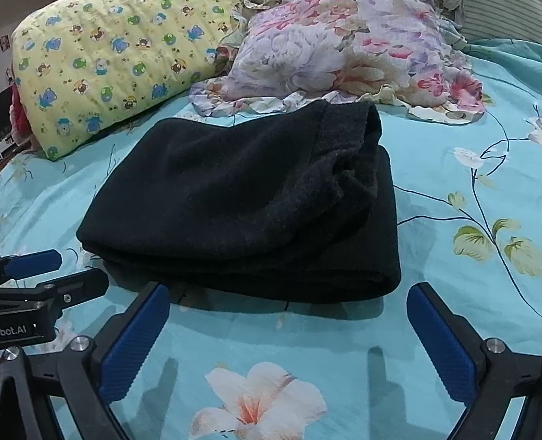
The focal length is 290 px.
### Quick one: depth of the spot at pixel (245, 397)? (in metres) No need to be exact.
0.13 metres

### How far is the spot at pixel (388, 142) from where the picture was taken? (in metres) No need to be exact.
0.27 metres

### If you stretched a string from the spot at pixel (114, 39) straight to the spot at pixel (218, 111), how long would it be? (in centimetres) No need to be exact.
27 centimetres

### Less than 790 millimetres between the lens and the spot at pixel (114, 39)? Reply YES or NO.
YES

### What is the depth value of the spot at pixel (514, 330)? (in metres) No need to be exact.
0.11 metres

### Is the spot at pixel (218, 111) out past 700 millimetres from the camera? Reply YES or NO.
NO

